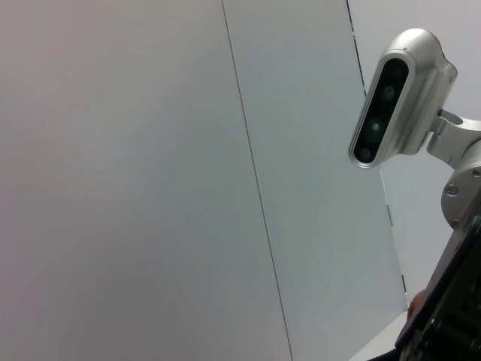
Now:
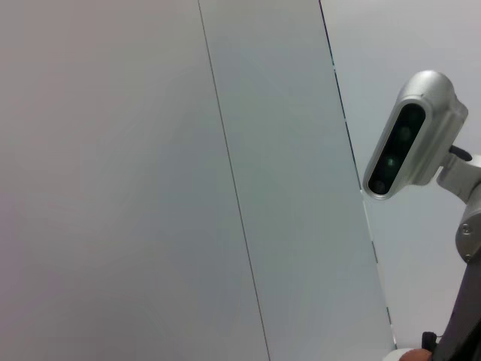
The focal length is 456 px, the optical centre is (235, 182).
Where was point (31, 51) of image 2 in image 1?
[45, 16]
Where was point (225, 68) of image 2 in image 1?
[237, 34]
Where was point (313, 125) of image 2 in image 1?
[326, 92]
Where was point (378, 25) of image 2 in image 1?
out of view
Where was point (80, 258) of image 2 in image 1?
[96, 218]
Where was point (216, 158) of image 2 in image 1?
[227, 124]
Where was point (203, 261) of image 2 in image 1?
[214, 224]
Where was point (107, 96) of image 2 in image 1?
[119, 61]
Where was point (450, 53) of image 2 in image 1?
[468, 18]
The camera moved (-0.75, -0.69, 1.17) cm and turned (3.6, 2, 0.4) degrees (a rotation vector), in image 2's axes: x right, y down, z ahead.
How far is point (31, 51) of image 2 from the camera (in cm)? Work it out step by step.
Same point in image 1: (45, 16)
Lens distortion: small
Corrected for the turn = (45, 16) rotated by (-3.6, -2, -0.4) degrees = (29, 47)
Disparity in y = 47 − 51 = -4 px, too small to triangulate
Depth by eye ≈ 44.5 cm
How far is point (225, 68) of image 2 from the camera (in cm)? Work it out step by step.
Same point in image 1: (237, 34)
Lens distortion: small
Corrected for the turn = (237, 34) rotated by (-3.6, -2, -0.4) degrees = (220, 65)
Disparity in x = 220 − 225 = -5 px, too small to triangulate
Depth by eye ≈ 65.4 cm
